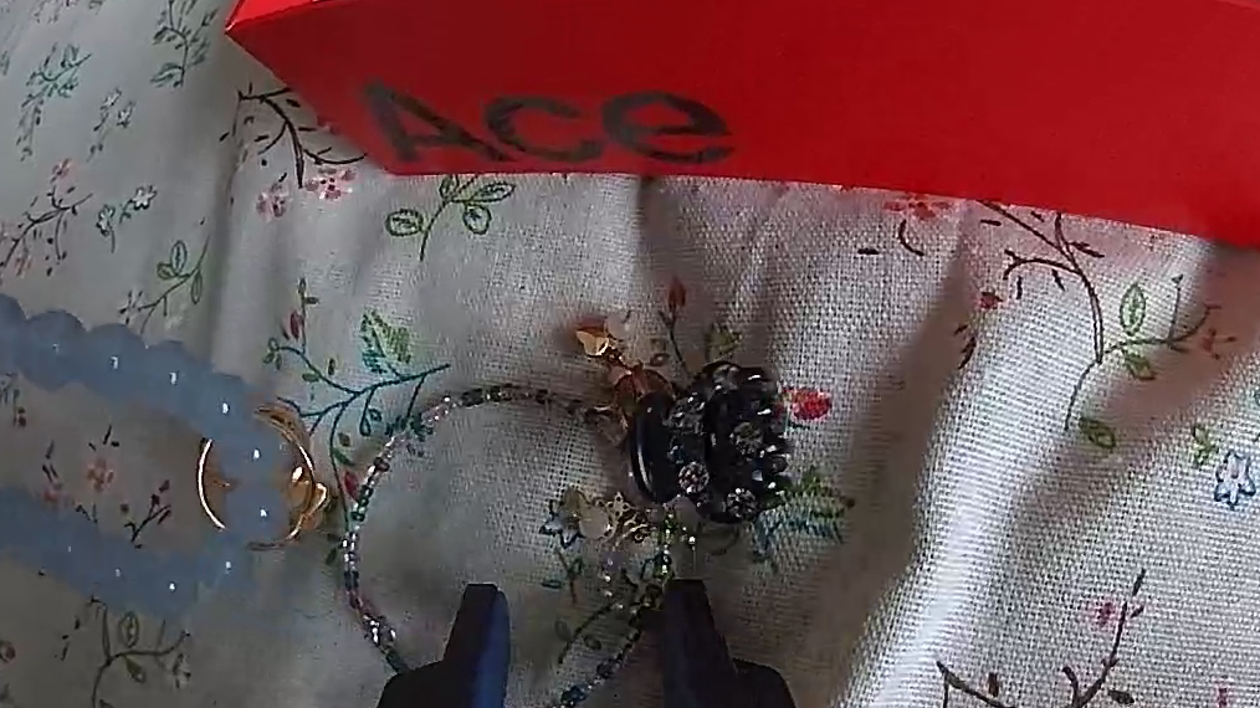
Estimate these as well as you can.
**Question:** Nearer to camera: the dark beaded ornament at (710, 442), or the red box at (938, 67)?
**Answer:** The red box

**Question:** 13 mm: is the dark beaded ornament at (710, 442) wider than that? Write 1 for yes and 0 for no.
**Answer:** 1

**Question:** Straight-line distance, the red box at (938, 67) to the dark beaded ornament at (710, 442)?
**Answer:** 6.4 cm

